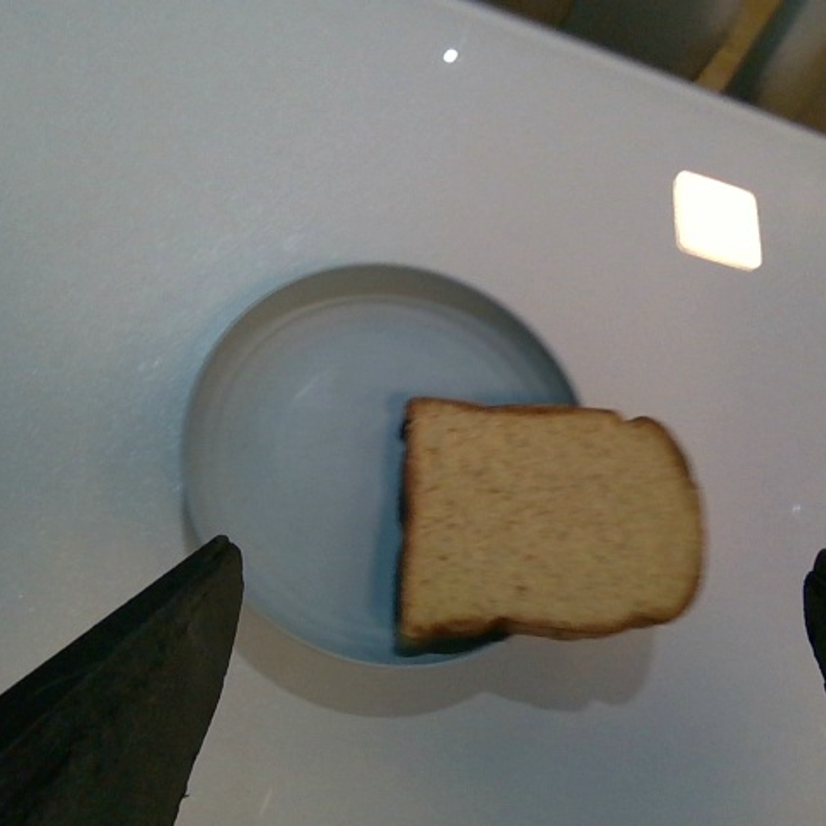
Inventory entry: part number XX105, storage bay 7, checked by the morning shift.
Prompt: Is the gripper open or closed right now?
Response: It is open.

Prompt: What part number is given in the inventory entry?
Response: The part number in the entry is XX105.

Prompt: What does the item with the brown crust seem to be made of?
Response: Bread, or something imitating it.

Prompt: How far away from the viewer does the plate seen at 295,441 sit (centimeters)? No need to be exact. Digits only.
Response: 33

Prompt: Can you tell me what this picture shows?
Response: A slice of bread rests partly on a round, pale blue-grey plate on a shiny white surface, with dark gripper fingers at the edges of the view.

